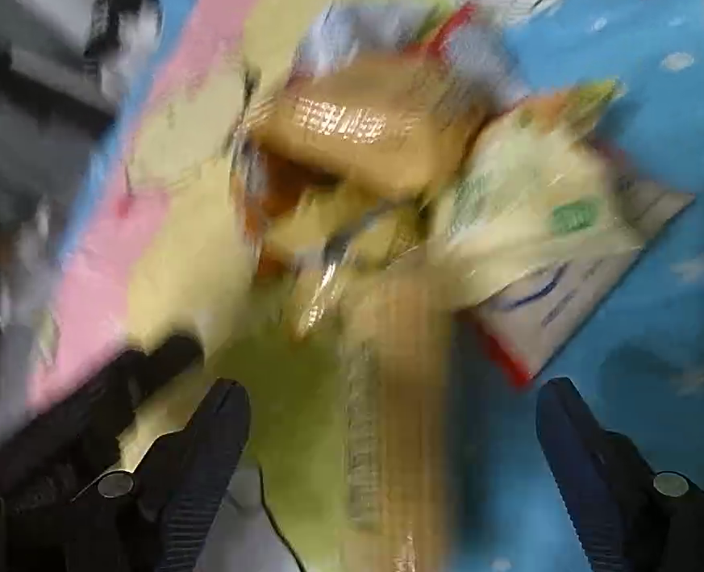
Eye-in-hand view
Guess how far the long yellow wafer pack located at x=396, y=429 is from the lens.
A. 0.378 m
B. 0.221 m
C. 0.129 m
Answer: C.
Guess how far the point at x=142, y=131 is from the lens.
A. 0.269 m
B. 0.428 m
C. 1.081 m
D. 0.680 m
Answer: B.
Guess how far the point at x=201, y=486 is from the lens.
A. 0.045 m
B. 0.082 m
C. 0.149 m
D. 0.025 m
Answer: B.
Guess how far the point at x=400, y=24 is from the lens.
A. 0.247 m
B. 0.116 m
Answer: A.
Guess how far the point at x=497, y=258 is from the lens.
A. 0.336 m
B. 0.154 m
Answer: B.
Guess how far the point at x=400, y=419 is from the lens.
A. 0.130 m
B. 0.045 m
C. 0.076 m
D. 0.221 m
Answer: A.
